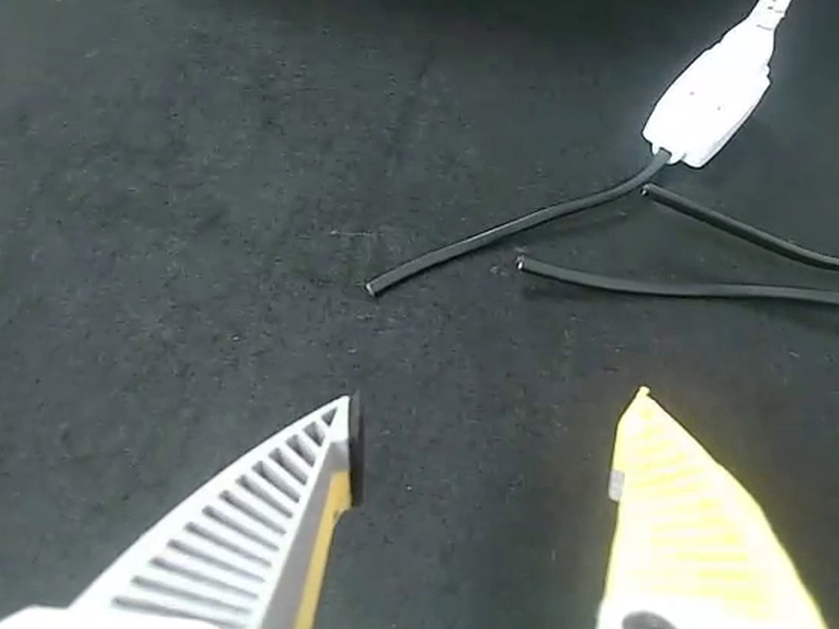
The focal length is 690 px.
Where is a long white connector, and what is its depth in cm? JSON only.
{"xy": [713, 97], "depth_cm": 26.4}
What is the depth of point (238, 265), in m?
0.24
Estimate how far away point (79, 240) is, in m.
0.24
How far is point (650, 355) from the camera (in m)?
0.23
